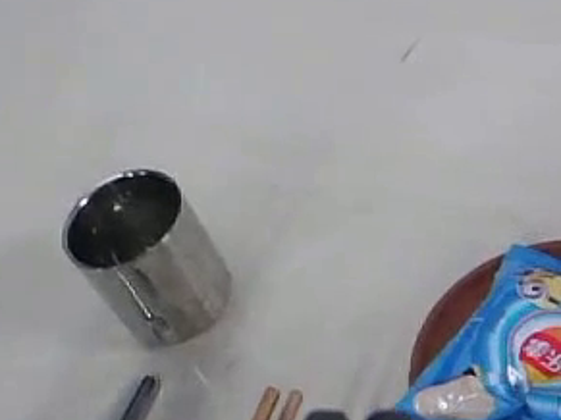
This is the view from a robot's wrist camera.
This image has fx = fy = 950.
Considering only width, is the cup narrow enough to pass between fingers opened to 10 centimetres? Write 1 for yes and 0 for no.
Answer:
1
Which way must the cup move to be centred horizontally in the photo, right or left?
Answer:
right
